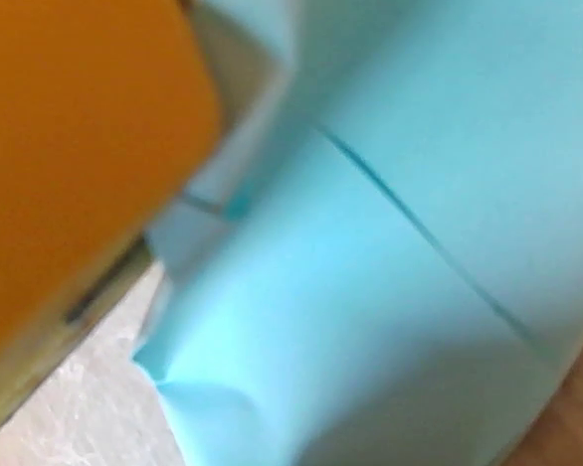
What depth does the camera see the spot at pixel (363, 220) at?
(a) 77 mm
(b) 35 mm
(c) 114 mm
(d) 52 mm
a
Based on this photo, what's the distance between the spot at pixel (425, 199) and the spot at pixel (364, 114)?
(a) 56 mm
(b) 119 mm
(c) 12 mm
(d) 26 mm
c
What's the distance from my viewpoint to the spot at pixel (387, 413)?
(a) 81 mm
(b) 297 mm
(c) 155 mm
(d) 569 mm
a
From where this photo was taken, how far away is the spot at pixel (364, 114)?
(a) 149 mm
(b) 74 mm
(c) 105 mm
b
